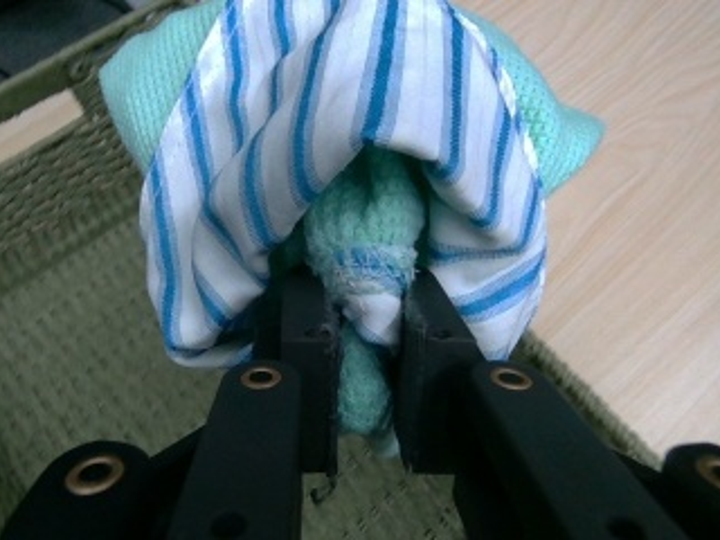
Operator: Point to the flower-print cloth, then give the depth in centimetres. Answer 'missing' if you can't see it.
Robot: missing
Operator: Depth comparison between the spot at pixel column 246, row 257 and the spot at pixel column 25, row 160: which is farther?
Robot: the spot at pixel column 25, row 160
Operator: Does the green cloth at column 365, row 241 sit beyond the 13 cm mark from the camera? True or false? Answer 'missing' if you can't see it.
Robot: false
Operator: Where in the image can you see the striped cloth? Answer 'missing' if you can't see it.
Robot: column 309, row 111
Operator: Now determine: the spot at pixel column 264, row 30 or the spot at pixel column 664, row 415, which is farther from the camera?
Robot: the spot at pixel column 664, row 415
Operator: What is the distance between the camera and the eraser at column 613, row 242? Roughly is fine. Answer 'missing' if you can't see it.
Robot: missing
